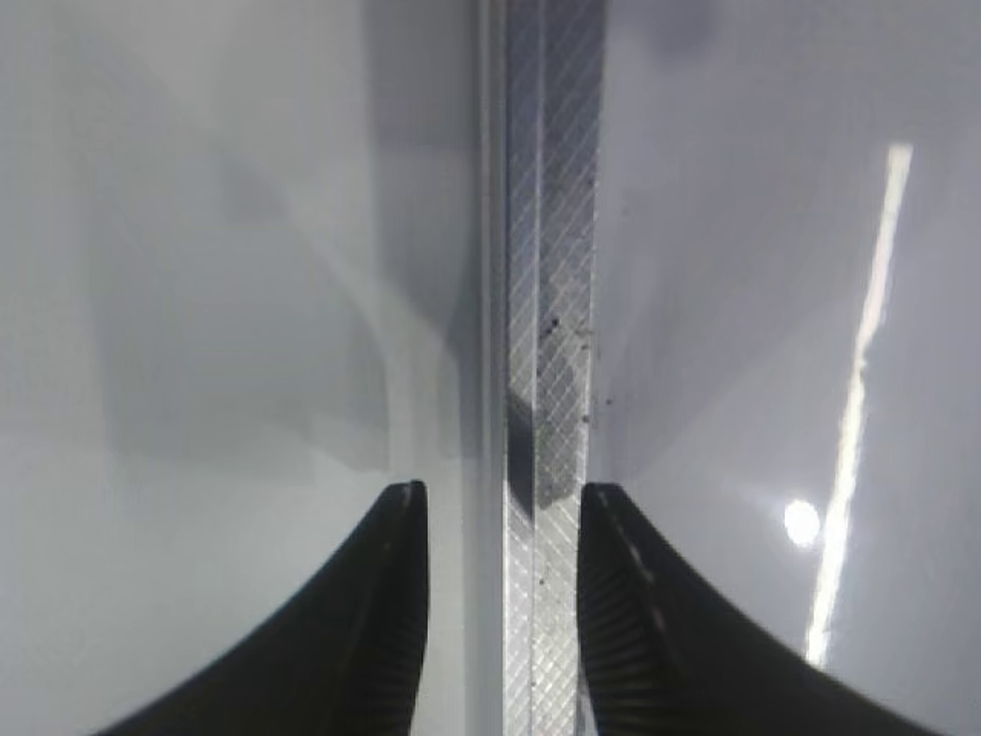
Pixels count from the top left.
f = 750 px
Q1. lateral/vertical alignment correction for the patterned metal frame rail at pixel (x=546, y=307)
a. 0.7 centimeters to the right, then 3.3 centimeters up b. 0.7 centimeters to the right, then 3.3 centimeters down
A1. a

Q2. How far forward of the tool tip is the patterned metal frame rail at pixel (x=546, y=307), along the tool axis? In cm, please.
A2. 2.0 centimeters

